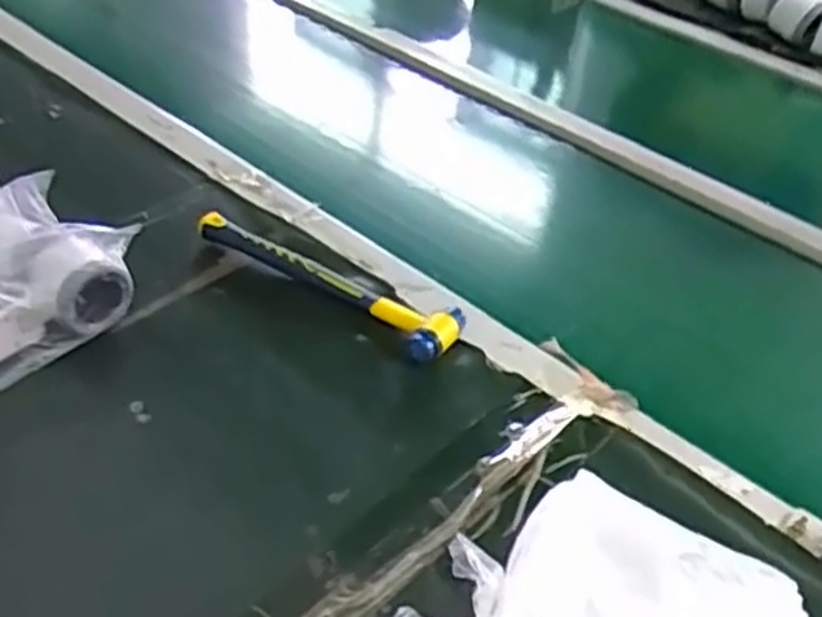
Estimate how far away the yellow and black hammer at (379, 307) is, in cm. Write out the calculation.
Opposite edges: (199, 232), (461, 336)
True span parallel to the image plane ≈ 22.9 cm
Span in the image = √((461 - 199)² + (336 - 232)²) = 282 px
Focal length ≈ 860 px
Distance = focal length · true span / span in the image = 860 · 22.9 / 282 = 69.8 cm
